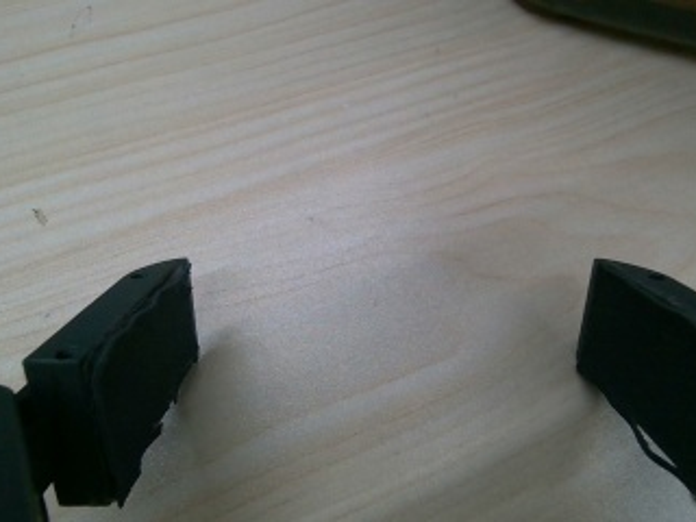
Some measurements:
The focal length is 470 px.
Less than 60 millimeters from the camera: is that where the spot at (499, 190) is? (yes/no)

no

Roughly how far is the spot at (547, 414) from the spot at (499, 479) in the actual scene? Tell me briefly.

~17 millimeters

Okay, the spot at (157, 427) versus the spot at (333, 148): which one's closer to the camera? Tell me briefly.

Pretty sure it's the spot at (157, 427).

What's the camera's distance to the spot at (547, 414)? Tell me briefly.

The depth is 96 millimeters.

